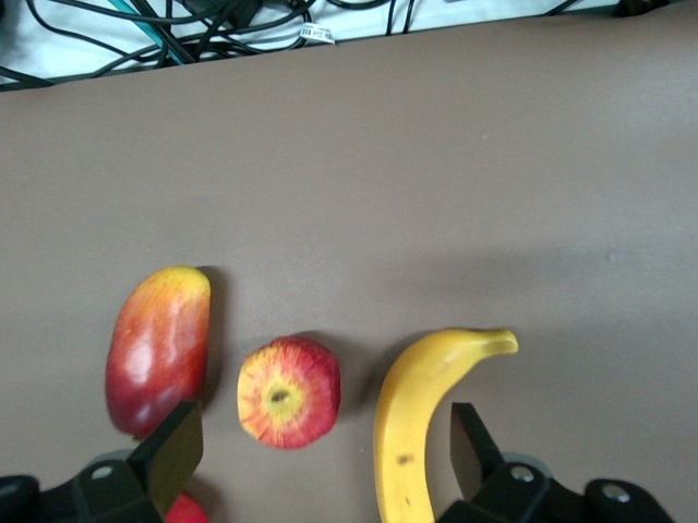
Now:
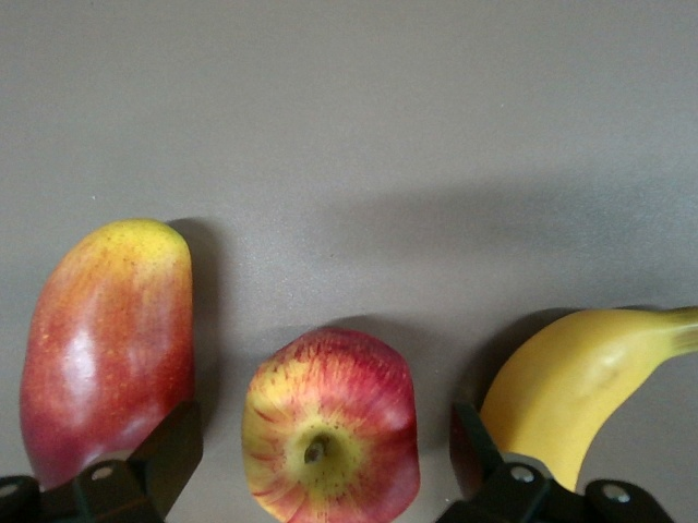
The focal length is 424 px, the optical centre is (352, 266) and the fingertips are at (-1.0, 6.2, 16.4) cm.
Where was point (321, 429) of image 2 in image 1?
[281, 384]
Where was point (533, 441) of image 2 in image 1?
[402, 400]
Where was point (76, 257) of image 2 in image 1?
[147, 287]
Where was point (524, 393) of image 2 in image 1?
[399, 375]
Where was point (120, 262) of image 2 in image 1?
[173, 291]
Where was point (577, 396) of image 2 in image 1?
[427, 376]
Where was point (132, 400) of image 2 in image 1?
[173, 371]
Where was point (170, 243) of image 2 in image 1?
[200, 281]
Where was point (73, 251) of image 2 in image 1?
[144, 283]
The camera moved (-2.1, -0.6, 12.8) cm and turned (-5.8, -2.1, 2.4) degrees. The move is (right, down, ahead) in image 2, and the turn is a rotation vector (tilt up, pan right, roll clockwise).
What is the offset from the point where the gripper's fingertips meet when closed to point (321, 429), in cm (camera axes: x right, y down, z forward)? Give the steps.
Match in image 1: (281, 384)
Lens distortion: small
Without the rotation = (281, 384) rotated by (5.8, 2.1, -2.4) degrees = (302, 341)
Shift in y = 341 - 429 = -88 px
Pixels from centre = 341 - 266 = 75 px
Depth = (focal length * move down - pixels from centre * move ahead) / shift = (424 * (-0.6) - 75 * 12.8) / (-88) = (-254.4 - 960) / (-88) = -1214.4 / (-88) = 13.8 cm
Right of the camera = (x - centre x) * depth / focal length = (321 - 352) * 13.8 / 424 = -1.0 cm
Down from the camera = (y - centre y) * depth / focal length = (429 - 266) * 13.8 / 424 = 5.3 cm
From the fingertips = (right, down, depth) - fingertips = (-1.0, 5.3, 13.8) - (-1.0, 6.2, 16.4) = (0.0, -0.9, -2.6) cm
If I closed now, would that point be between the fingertips? maybe
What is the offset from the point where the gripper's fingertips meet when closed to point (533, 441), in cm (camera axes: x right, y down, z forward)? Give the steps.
Match in image 1: (402, 400)
Lens distortion: small
Without the rotation = (402, 400) rotated by (5.8, 2.1, -2.4) degrees = (421, 352)
Shift in x = 421 - 533 = -112 px
Pixels from centre = 421 - 352 = 69 px
Depth = (focal length * move right - pixels from centre * move ahead) / shift = (424 * (-2.1) - 69 * 12.8) / (-112) = (-890.4 - 883.2) / (-112) = -1773.6 / (-112) = 15.8 cm
Right of the camera = (x - centre x) * depth / focal length = (533 - 352) * 15.8 / 424 = 6.7 cm
Down from the camera = (y - centre y) * depth / focal length = (441 - 266) * 15.8 / 424 = 6.5 cm
From the fingertips = (right, down, depth) - fingertips = (6.7, 6.5, 15.8) - (-1.0, 6.2, 16.4) = (7.7, 0.3, -0.6) cm
If I closed now, would that point be between the fingertips? no
